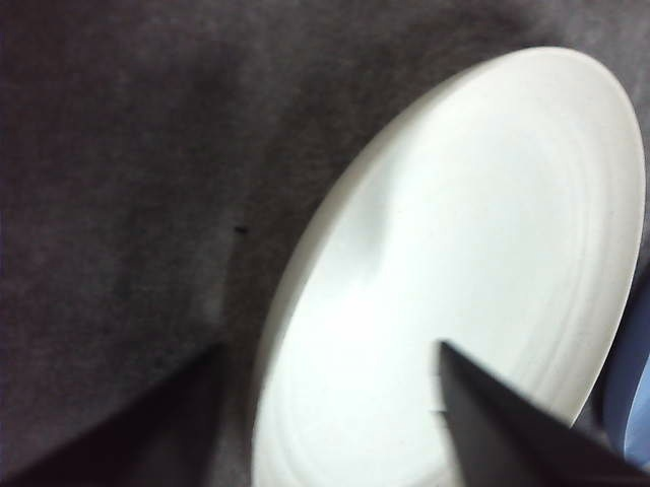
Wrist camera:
distance left right from fingers to the white plate at 457,265?
Options: 4.7cm right | 4.7cm left
Answer: 4.7cm right
How far away along the pointing direction is the white plate at 457,265 from the gripper fingertips?
Options: 10.3cm | 5.8cm
Answer: 5.8cm
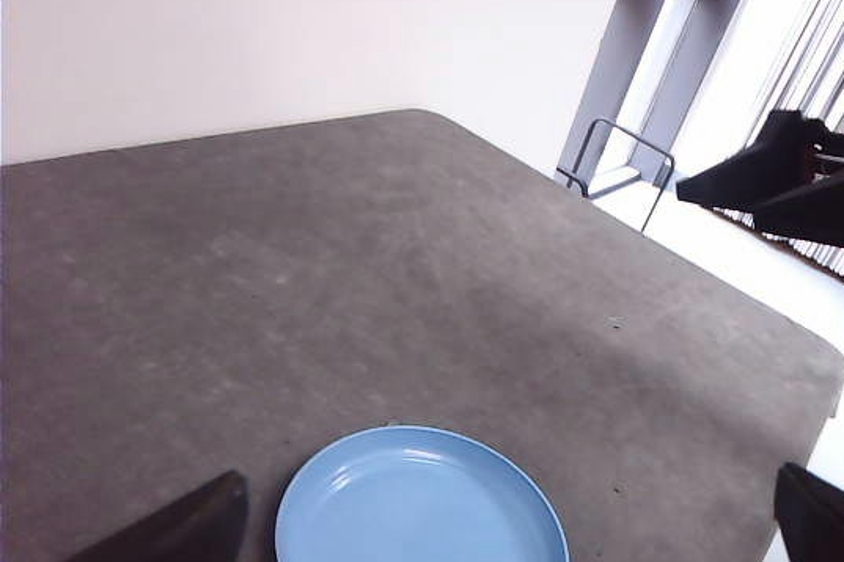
distance left right from fingers to the blue plate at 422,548?
Options: 6.5cm left | 6.5cm right
Answer: 6.5cm left
How far away along the pointing direction is the blue plate from the gripper fingertips?
Options: 53.2cm | 9.6cm | 30.1cm | 17.0cm
Answer: 30.1cm
